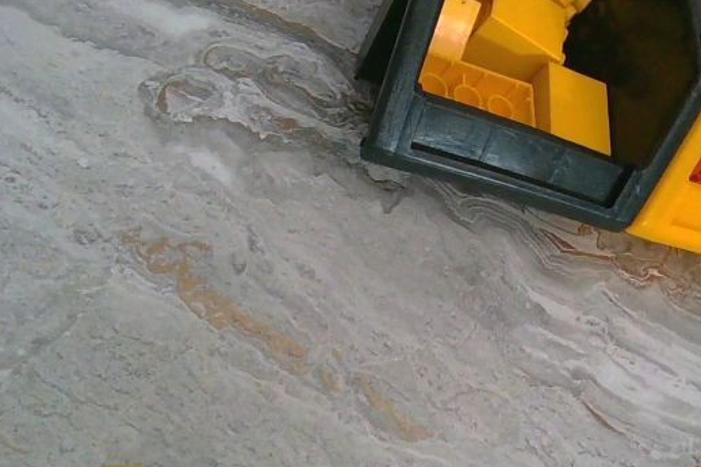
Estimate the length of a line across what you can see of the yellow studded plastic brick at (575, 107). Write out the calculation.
Physical span ≈ 3.6 cm
Endpoints: (533, 91), (607, 119)
Span in pixels = sqrt((607 - 533)^2 + (119 - 91)^2) = 79 px
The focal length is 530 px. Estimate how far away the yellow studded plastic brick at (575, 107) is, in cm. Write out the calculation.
Distance = focal length * physical span / span in pixels = 530 * 3.6 / 79 = 24.2 cm
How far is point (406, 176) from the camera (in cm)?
22.4
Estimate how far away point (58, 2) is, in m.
0.19
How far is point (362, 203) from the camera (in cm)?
21.2
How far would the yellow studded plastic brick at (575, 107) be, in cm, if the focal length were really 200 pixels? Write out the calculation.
Distance = focal length * physical span / span in pixels = 200 * 3.6 / 79 = 9.1 cm
